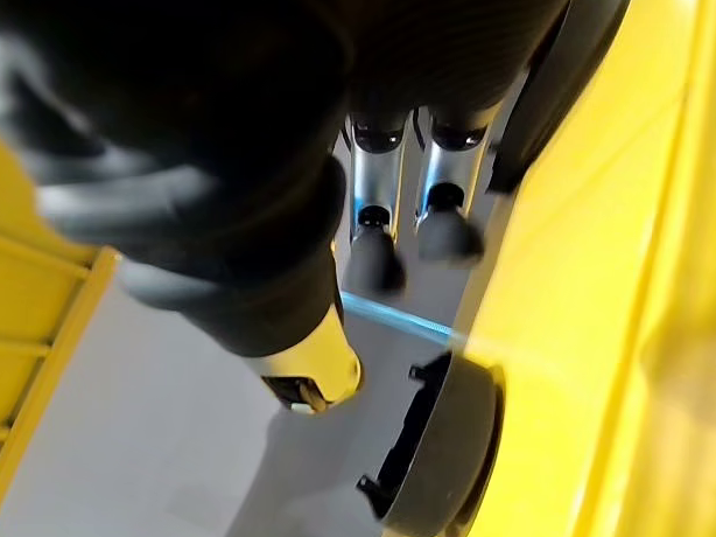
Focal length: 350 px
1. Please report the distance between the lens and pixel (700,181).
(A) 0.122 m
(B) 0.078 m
(A) 0.122 m
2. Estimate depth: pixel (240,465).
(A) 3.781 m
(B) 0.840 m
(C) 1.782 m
(B) 0.840 m
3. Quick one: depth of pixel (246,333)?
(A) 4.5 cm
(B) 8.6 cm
(B) 8.6 cm
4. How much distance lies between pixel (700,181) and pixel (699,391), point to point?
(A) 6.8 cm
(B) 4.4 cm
(A) 6.8 cm
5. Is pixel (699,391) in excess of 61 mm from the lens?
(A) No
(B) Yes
(B) Yes
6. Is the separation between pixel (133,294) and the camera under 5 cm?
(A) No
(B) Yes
(A) No
